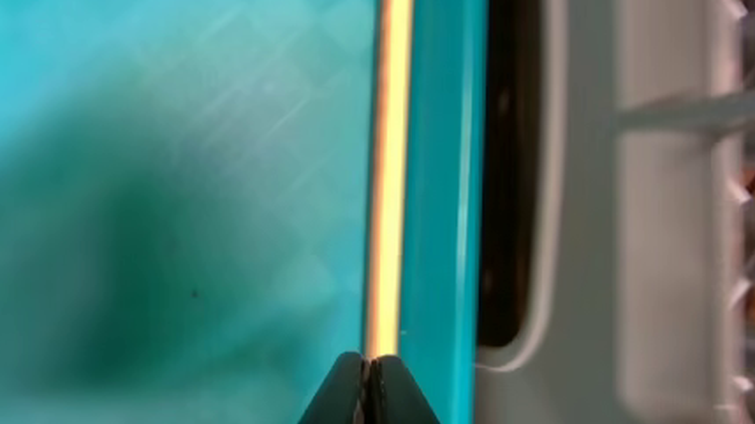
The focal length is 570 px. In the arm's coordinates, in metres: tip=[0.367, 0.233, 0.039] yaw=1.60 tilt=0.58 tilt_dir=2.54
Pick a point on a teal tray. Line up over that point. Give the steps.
Teal tray: at (94, 20)
Spot straight below the gripper: (303, 328)
Error right in the picture ≈ -0.046 m
Error up in the picture ≈ 0.068 m
Picture right, in the arm's axes = (cos(yaw), sin(yaw)) = (cos(1.60), sin(1.60)) = (-0.029, 1.000)
Picture up, in the arm's axes = (-sin(yaw), cos(yaw)) = (-1.000, -0.029)
Move = error right * picture right + error up * picture up = -0.046 * (-0.029, 1.000) + 0.068 * (-1.000, -0.029) = (-0.067, -0.048) m
Goal = tip + move = (0.367, 0.233) + (-0.067, -0.048) = (0.300, 0.185) m
Distance to move = sqrt((-0.067)^2 + (-0.048)^2) = 0.082 m
Already lined up (within 0.02 m)? 0.082 >= 0.02, so no
